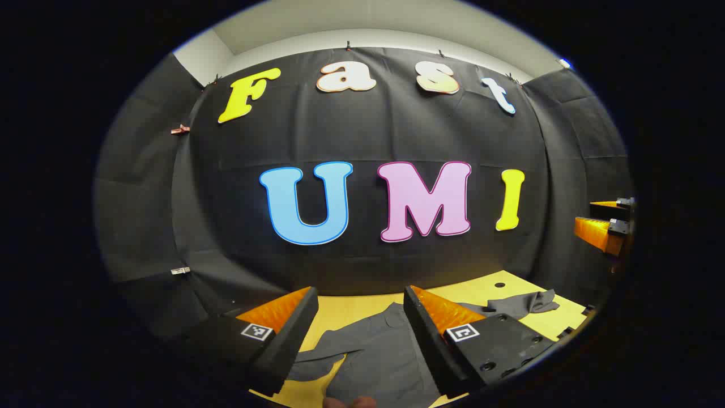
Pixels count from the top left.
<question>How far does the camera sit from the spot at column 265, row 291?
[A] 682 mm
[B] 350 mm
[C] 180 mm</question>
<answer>A</answer>
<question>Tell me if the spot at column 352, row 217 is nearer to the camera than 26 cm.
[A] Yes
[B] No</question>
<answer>B</answer>
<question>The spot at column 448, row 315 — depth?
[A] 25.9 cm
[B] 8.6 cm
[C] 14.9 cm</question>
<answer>B</answer>
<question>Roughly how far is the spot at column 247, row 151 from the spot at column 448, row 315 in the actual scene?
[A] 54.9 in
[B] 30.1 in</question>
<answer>B</answer>
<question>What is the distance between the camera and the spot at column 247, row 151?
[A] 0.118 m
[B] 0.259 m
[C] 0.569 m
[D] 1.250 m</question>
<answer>C</answer>
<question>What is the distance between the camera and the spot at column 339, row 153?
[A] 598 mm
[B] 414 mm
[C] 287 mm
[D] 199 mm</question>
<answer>A</answer>
